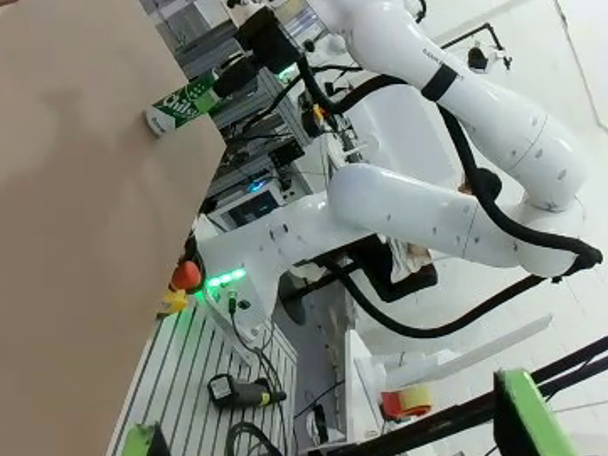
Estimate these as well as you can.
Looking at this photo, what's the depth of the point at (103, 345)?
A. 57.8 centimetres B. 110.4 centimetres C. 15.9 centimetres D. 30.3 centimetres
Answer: A.
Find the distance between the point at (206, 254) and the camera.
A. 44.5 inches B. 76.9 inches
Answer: A.
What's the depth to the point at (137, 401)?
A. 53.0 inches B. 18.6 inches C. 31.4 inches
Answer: C.
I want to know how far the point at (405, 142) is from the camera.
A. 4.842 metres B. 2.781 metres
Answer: B.
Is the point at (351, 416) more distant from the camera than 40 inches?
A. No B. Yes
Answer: B.
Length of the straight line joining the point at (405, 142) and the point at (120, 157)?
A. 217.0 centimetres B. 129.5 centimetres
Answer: A.
